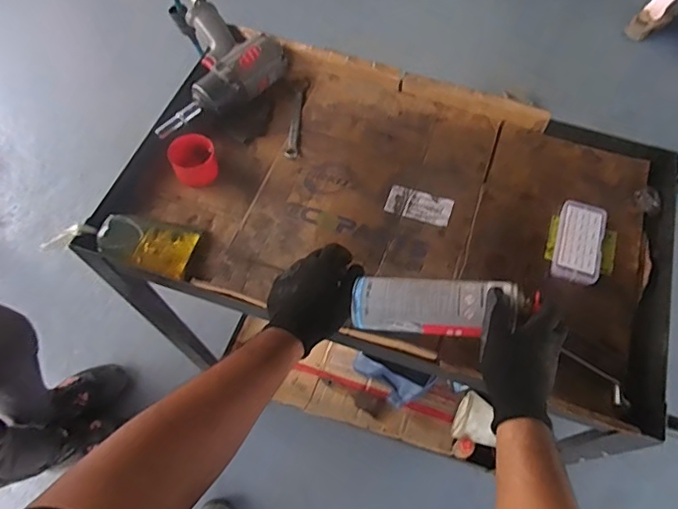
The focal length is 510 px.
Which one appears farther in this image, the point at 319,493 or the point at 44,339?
the point at 44,339

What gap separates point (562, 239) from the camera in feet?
2.40

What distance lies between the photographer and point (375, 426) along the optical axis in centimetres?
137.2

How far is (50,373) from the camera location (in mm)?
1562

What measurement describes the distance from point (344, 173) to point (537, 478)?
0.54 metres

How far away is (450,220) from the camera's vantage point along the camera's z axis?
2.534ft

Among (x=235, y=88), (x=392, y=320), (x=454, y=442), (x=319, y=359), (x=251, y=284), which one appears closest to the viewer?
(x=392, y=320)

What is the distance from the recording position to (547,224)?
30.04 inches

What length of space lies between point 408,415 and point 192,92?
98.2cm

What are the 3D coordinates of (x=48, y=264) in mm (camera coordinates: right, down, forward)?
(-923, 32, 1720)

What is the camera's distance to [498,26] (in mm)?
2327

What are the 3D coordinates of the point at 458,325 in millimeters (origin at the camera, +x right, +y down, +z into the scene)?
(140, 83, 587)

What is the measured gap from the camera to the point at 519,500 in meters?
0.41

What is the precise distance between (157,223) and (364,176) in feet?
1.06

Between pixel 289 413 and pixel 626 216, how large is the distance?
39.53 inches

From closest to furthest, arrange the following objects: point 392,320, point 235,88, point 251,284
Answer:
point 392,320, point 251,284, point 235,88

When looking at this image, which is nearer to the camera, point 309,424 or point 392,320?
point 392,320

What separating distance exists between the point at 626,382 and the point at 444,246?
0.31 metres

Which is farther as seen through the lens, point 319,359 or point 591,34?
point 591,34

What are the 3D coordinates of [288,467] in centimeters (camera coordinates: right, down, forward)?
(-13.3, 57.5, 139.1)

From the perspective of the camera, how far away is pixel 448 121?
0.86 m

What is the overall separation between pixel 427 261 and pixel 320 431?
0.83 meters

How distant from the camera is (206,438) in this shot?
1.511ft
